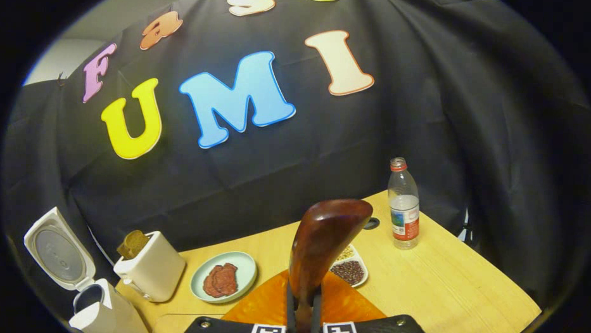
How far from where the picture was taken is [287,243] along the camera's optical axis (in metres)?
0.533

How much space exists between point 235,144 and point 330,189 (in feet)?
1.205

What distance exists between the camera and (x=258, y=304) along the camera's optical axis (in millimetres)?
83

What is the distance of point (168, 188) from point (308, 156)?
53.2 centimetres

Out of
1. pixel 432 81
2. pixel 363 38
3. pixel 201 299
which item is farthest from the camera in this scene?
pixel 363 38

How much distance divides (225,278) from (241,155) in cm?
42.7

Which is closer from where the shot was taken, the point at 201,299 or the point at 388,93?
the point at 201,299

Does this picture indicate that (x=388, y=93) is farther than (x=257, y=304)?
Yes

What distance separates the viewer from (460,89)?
1.442 ft

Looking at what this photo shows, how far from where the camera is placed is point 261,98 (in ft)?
2.051

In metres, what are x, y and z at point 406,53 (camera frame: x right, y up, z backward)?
(0.394, 0.480, -0.548)

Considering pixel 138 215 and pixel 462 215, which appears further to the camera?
pixel 138 215

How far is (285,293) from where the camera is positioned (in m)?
0.094

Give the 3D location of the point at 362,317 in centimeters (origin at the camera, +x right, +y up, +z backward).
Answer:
(3.2, -8.2, -6.8)

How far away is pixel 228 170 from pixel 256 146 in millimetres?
132

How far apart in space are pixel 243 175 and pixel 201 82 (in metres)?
0.406

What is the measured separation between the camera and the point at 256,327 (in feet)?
0.187

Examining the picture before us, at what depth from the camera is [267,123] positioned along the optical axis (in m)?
0.640

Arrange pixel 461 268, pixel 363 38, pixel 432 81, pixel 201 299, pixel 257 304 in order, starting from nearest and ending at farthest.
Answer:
pixel 257 304, pixel 461 268, pixel 201 299, pixel 432 81, pixel 363 38

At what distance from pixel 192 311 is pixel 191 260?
0.258m

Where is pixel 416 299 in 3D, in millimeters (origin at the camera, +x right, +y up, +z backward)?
(205, -248, -225)

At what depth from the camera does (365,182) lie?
694 mm

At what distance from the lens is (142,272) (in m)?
0.333
